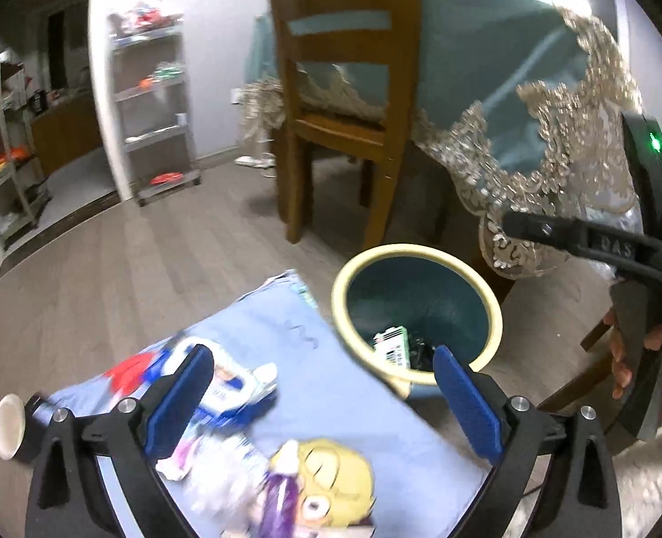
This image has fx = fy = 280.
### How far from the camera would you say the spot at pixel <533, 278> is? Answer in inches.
32.4 in.

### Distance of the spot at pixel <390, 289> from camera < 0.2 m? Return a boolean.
False

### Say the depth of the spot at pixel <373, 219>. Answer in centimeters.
59.9 cm.

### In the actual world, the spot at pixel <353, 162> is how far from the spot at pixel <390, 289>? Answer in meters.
1.148 m.

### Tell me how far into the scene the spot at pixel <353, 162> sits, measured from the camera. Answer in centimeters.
146.8 cm.

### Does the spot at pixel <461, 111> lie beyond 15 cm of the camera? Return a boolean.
True

